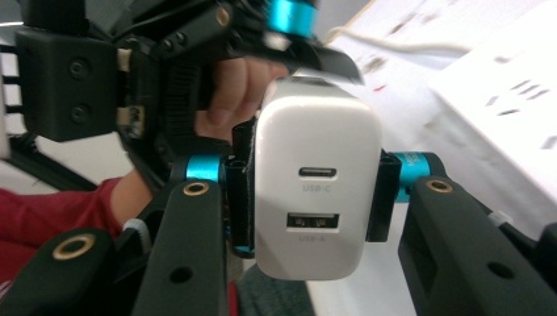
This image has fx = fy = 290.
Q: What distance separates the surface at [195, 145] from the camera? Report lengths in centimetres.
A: 14.2 centimetres.
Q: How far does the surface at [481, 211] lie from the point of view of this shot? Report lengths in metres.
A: 0.066 metres.
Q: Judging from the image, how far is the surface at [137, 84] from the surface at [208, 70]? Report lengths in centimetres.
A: 4.2 centimetres.
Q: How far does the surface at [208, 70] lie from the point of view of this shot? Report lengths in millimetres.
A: 163 millimetres.
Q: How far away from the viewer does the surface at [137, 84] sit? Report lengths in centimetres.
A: 13.4 centimetres.
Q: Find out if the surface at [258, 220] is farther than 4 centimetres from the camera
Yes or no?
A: Yes.
